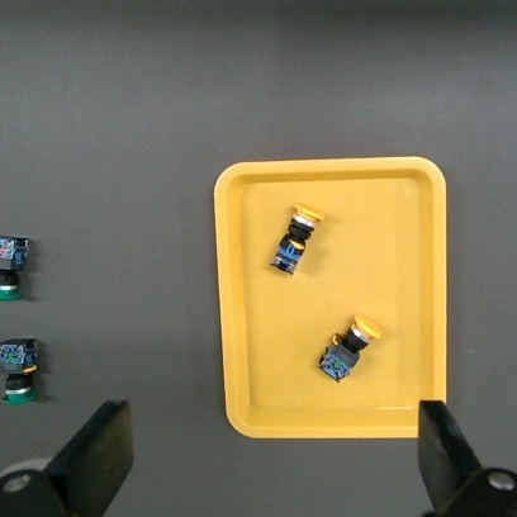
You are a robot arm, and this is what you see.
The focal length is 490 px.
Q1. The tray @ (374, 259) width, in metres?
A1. Approx. 0.264 metres

